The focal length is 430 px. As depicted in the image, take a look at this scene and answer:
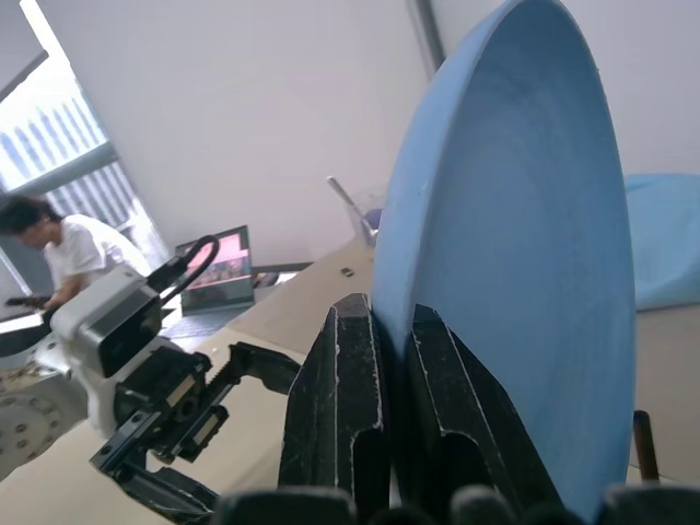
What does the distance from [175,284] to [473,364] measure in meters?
0.25

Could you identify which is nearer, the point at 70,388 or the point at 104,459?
the point at 104,459

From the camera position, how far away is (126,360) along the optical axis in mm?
221

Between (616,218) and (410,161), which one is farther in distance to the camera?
(616,218)

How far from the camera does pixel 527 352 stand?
0.17 m

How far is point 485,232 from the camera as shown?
0.15 meters

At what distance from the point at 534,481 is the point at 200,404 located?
234 millimetres

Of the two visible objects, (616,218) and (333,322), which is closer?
(333,322)

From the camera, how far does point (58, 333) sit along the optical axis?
208 mm

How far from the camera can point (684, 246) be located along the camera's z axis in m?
0.41

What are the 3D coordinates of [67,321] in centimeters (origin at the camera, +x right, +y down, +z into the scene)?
(-13.1, 2.8, 20.5)

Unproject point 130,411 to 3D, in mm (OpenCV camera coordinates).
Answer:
(-113, 80, 229)

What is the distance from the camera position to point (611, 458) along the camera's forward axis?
0.18m

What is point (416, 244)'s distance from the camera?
0.07 metres

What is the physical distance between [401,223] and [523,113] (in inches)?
4.05

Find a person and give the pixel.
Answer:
(54, 253)

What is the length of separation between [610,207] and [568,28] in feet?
0.30

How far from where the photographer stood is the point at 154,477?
0.666ft
